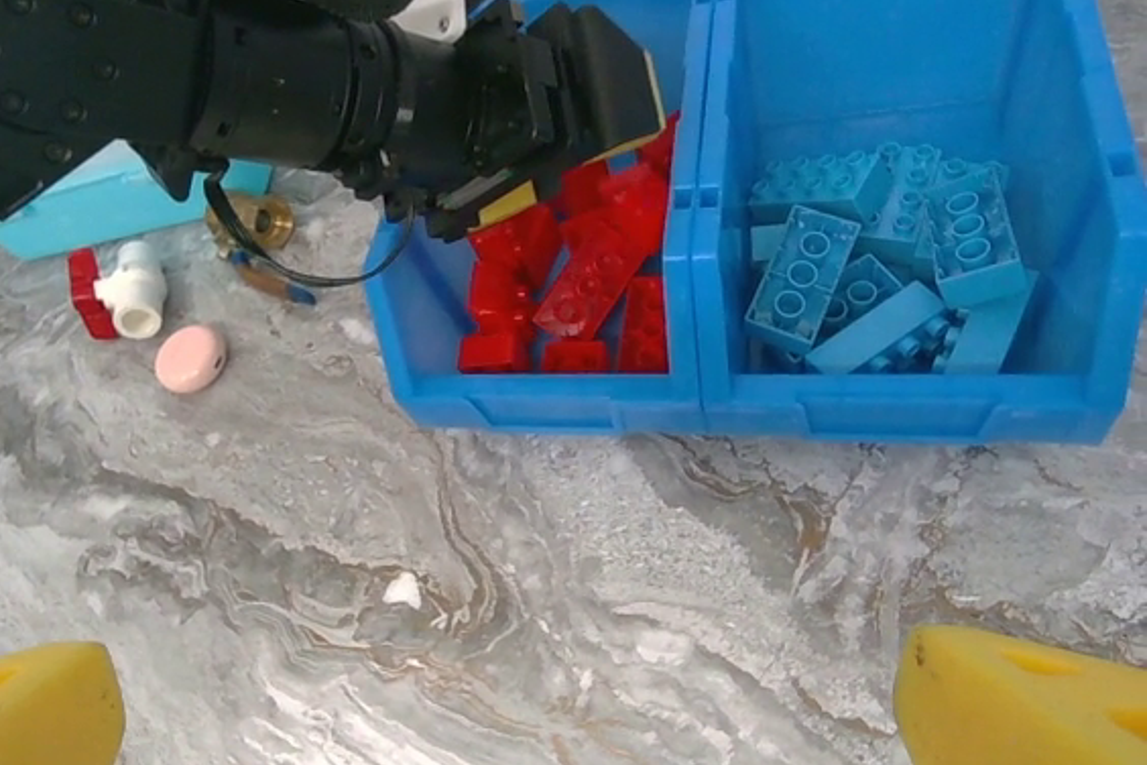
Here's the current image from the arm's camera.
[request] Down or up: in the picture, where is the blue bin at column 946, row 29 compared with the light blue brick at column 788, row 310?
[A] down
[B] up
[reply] [B] up
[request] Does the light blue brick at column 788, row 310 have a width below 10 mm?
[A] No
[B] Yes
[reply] [A] No
